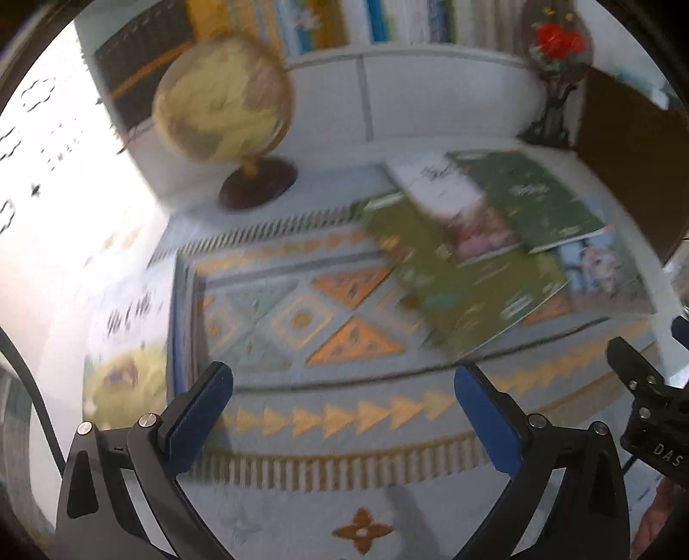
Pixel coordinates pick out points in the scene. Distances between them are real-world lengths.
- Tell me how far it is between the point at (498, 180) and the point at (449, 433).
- Looks like 319 millimetres.
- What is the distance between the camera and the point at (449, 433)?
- Its depth is about 162 millimetres.
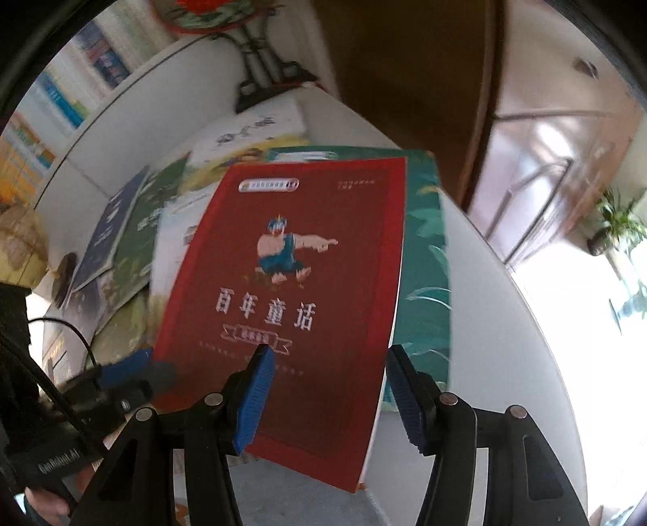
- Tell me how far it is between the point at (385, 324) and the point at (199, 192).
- Looks like 220 millimetres.
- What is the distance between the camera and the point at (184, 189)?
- Its depth is about 242 millimetres.
